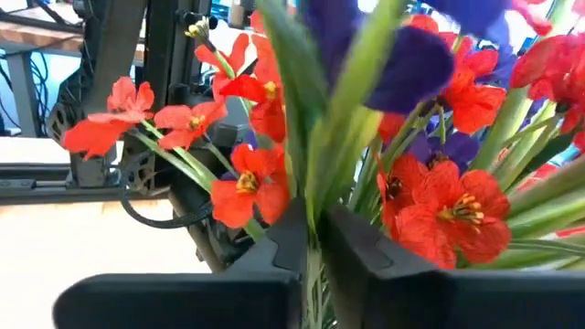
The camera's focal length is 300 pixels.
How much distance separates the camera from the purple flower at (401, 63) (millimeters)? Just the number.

82

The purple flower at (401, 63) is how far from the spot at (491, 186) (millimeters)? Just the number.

50

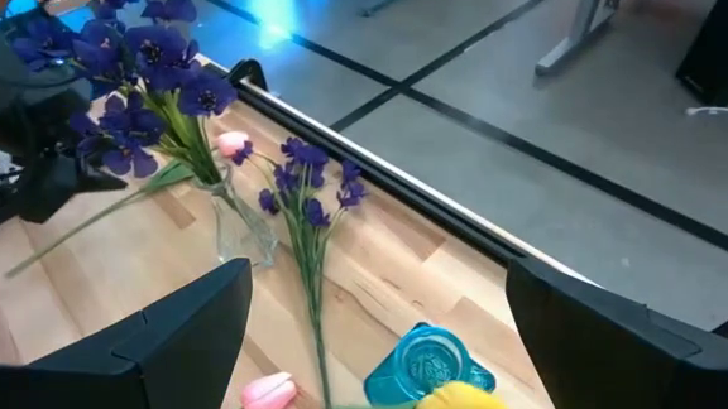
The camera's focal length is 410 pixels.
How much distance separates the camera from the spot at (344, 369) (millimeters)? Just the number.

368

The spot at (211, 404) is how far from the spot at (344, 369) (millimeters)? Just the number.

307

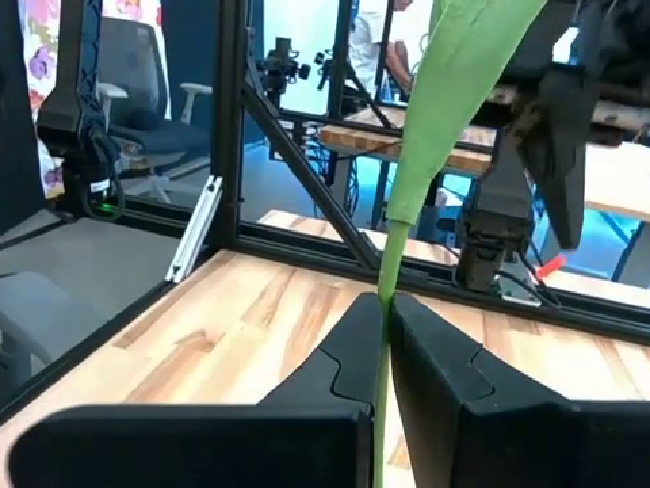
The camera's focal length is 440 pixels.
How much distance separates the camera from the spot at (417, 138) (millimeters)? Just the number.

94

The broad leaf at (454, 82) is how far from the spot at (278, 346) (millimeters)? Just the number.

404

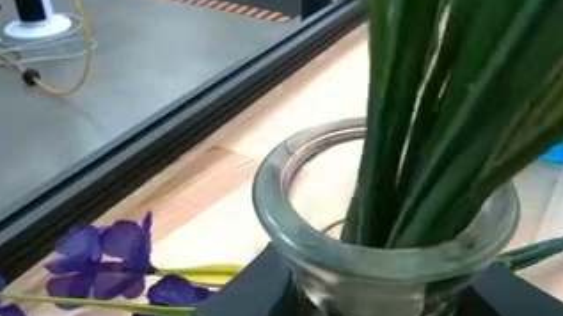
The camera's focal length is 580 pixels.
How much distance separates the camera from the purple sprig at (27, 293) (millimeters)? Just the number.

232

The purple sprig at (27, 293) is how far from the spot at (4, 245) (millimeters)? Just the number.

22

